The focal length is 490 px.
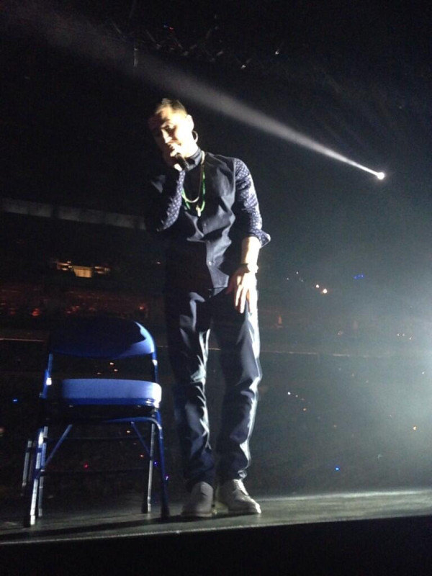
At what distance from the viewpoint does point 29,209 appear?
156 inches

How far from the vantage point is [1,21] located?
2977mm

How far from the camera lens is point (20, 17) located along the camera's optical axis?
2.98 metres

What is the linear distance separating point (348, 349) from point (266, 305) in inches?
29.3

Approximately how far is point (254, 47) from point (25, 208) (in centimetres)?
215

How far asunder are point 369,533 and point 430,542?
0.18 meters

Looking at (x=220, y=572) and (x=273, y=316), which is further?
(x=273, y=316)

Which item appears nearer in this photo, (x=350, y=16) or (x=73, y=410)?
(x=73, y=410)

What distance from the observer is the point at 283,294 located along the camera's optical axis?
3.92 meters

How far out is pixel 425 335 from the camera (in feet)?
13.2

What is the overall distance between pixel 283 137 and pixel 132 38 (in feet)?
4.97

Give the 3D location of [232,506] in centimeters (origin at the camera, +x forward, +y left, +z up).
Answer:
(150, -5, -67)

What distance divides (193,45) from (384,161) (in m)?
2.10

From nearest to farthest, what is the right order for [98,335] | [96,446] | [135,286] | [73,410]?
[73,410], [98,335], [96,446], [135,286]

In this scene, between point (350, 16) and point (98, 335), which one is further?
point (350, 16)

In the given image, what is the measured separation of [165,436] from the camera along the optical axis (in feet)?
10.2

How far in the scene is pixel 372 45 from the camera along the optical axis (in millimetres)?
3291

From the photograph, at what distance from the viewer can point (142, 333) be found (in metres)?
2.03

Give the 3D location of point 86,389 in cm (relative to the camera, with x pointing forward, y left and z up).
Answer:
(162, 43, -34)

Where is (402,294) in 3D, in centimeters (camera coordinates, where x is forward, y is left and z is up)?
(429, -163, -5)

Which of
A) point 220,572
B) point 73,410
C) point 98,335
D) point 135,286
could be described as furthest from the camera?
point 135,286

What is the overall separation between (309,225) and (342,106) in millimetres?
1166

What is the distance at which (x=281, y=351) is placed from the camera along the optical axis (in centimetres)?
355
